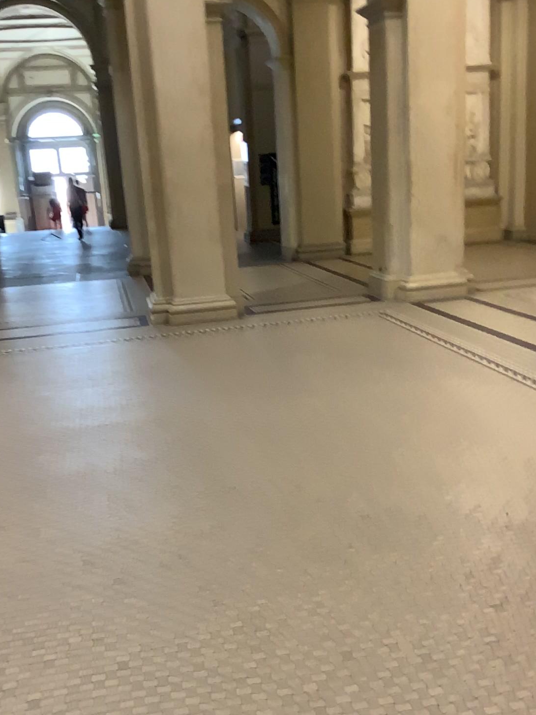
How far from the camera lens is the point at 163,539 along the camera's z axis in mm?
3403

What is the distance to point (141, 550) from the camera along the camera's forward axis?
3.31 metres

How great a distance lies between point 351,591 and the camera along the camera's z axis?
290 centimetres

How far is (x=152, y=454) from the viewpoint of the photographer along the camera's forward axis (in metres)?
4.44

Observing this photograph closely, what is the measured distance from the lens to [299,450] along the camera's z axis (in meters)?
4.40

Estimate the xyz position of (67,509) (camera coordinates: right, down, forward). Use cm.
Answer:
(-97, 74, 375)

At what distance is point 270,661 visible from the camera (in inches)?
98.4

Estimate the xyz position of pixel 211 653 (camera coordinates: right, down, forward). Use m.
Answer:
(-0.19, 0.97, 2.55)

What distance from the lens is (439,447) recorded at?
433 cm

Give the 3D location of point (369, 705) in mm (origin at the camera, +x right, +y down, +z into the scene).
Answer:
(296, 1013, 2268)

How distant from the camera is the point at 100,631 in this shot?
2.71m

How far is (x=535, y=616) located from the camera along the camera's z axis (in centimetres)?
267
